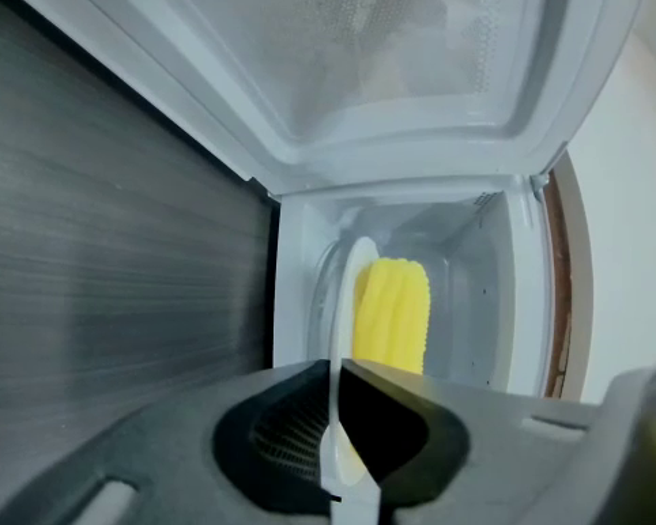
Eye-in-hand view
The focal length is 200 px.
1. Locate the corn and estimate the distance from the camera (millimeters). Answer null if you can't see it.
(x=389, y=314), 127 mm
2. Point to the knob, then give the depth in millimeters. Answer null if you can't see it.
null
